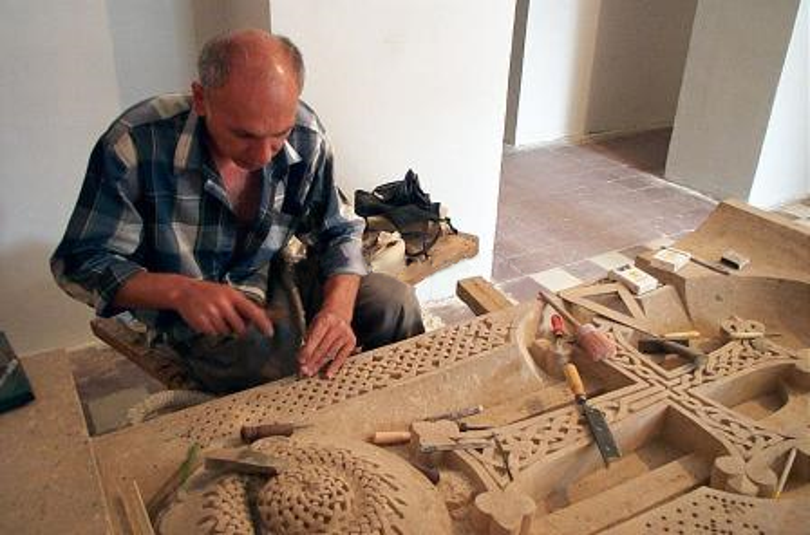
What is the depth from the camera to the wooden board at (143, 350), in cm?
184.8
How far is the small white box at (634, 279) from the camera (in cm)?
185.5
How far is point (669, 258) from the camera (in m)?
1.92
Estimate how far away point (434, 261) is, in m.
2.64
